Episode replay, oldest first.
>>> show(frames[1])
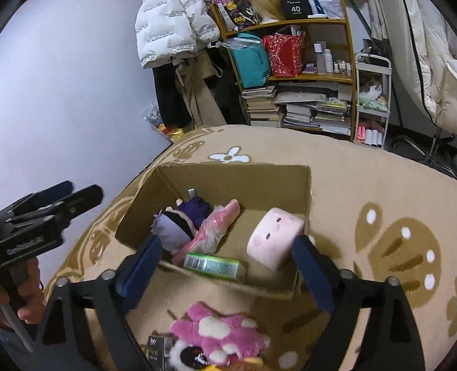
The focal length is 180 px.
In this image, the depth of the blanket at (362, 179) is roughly 11.4 in.
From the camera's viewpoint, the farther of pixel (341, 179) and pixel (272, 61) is pixel (272, 61).
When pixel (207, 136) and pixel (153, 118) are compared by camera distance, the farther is pixel (153, 118).
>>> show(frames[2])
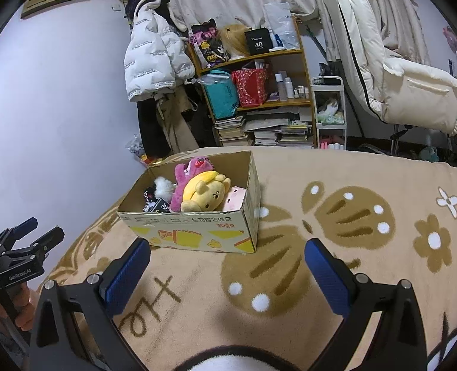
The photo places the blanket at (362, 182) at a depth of 13.0 in.
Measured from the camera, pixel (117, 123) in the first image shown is 40.4 in away.
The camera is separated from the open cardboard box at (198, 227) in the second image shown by 10.4 in.
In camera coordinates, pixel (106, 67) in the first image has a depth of 32.1 in.
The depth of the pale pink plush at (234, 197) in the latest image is 12.6 in.
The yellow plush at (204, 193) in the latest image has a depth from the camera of 10.6 in.
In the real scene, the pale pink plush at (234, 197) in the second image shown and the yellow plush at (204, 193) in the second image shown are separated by 2.7 in, point to point.
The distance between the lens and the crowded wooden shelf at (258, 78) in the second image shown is 37.9 in.
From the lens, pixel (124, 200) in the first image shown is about 18.9 in away.
